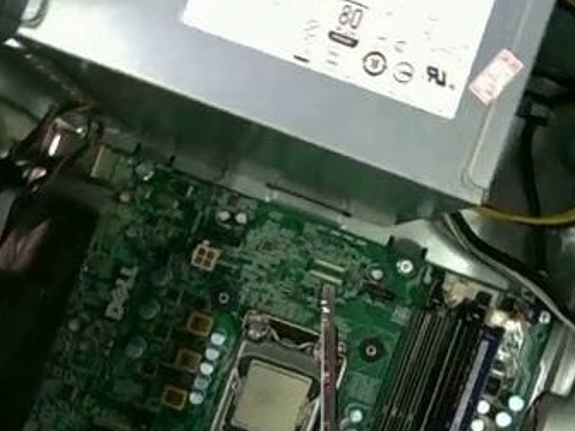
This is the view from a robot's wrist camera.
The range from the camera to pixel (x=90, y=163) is 29.3 cm.
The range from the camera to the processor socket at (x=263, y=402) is 31.4 cm.
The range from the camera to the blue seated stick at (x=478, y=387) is 30.5 cm.
